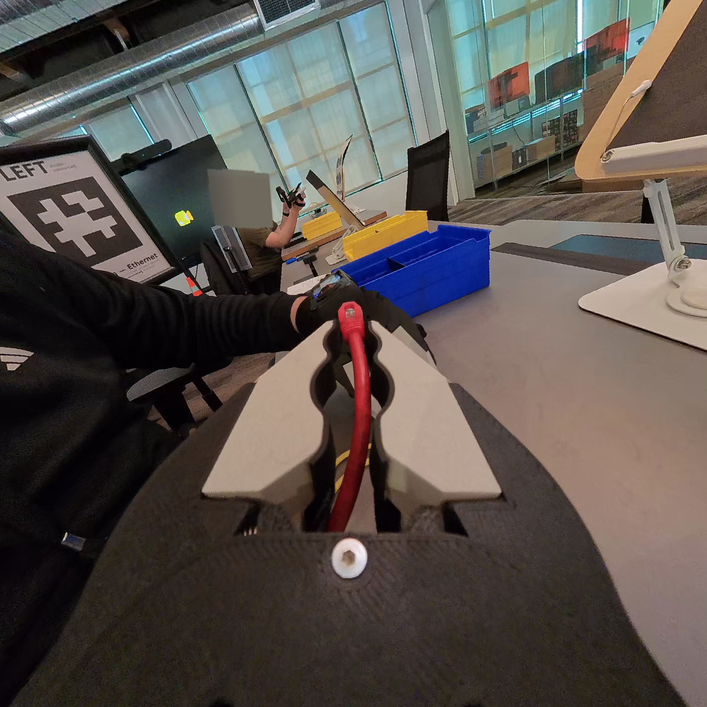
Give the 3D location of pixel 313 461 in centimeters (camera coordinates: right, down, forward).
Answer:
(-0.9, 2.5, 7.0)

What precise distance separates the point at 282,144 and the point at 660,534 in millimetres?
5598

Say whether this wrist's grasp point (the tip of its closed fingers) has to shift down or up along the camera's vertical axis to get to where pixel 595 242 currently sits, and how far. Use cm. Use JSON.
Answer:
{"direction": "up", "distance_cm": 19.6}

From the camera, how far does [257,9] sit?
10.560ft

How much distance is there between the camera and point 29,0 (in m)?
2.05

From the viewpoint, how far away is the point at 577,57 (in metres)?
4.13

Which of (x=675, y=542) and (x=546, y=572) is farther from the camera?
(x=675, y=542)

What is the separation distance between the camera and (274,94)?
4.25 m

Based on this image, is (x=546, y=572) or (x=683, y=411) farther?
(x=683, y=411)

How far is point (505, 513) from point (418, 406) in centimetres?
3.3

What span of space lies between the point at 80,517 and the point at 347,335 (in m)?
0.29

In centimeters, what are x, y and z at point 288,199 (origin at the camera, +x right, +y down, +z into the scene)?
(-45.3, -107.7, 207.8)

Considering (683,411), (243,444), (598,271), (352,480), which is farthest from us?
(598,271)

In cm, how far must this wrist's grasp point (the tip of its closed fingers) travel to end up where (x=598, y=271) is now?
52.1

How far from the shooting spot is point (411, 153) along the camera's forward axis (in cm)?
176.9

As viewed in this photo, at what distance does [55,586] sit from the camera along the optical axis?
213 mm

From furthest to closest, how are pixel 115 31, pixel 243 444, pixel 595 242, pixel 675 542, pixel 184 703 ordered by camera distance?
pixel 115 31 > pixel 595 242 > pixel 675 542 > pixel 243 444 > pixel 184 703

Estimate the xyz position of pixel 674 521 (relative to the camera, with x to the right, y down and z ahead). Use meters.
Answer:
(0.210, 0.110, 0.193)

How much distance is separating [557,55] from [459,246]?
627.8 cm

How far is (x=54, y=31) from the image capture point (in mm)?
2764

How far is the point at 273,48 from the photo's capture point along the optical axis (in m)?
4.04

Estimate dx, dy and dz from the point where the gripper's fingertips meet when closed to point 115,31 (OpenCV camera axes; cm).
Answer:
(-256.9, -346.4, 304.8)

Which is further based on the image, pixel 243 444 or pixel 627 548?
pixel 627 548

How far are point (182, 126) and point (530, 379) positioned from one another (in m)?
5.32

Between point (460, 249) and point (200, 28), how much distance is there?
472.8 centimetres

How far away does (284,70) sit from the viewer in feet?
13.66

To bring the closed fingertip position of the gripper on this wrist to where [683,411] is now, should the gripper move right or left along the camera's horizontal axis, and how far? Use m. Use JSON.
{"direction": "right", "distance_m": 0.276}
